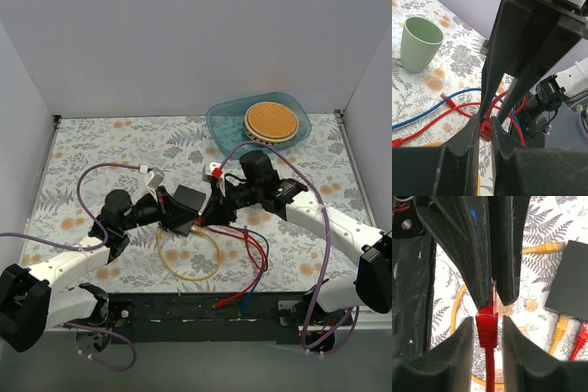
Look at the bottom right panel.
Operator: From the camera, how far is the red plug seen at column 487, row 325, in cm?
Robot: approximately 14.0 cm
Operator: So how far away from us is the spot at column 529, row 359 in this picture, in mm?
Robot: approximately 80 mm
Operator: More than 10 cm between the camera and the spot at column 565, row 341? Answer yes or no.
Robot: yes
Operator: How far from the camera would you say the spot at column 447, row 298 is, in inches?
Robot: approximately 14.2 in
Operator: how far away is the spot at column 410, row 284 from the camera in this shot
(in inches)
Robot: approximately 15.3 in
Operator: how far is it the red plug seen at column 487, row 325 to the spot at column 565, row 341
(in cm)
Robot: approximately 19.3 cm
